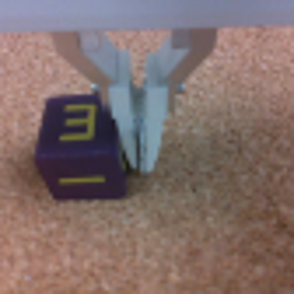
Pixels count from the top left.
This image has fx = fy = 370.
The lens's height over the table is 6.0 inches.
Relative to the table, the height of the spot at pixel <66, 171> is 0.6 inches.
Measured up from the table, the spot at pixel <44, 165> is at 0.9 inches.
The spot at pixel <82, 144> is 1.1 inches above the table.
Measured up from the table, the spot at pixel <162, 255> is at 0.0 inches.
